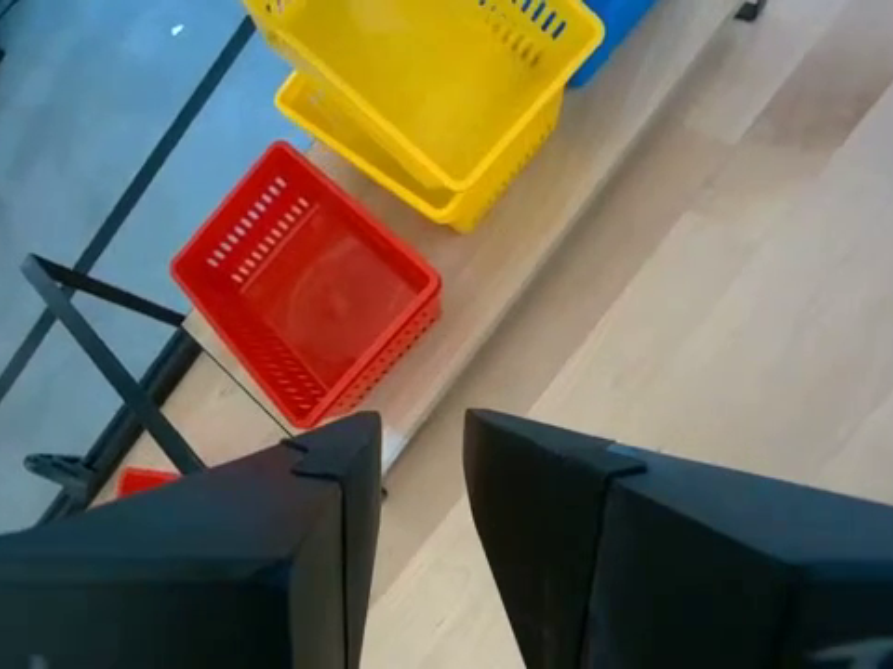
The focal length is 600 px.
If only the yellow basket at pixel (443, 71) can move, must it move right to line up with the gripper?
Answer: No.
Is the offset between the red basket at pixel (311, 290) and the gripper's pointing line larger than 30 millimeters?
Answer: Yes.
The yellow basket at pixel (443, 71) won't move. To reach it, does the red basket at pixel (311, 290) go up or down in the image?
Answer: Up.
